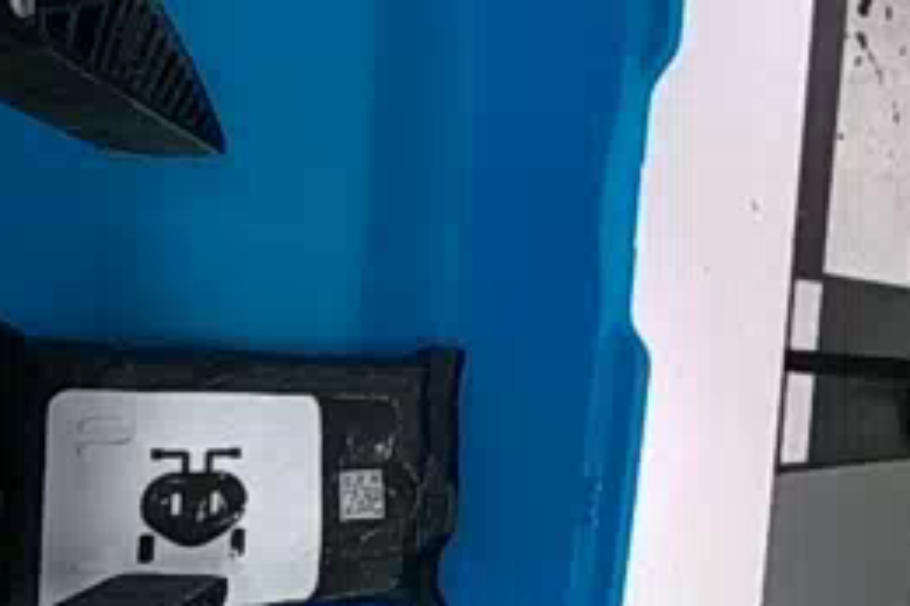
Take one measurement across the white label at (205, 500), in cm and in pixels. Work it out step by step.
Real size ≈ 6.6 cm
Edges: (47, 500), (320, 500)
Size in pixels = 320 - 47 = 273 px
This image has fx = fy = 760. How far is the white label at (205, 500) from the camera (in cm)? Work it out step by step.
Distance from the camera = focal length × real size / size in pixels = 760 × 6.6 / 273 = 18.4 cm
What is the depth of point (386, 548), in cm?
22.9
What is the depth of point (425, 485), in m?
0.240
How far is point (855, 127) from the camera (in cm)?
172.9
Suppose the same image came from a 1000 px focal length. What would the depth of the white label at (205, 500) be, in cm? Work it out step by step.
Distance from the camera = focal length × real size / size in pixels = 1000 × 6.6 / 273 = 24.2 cm
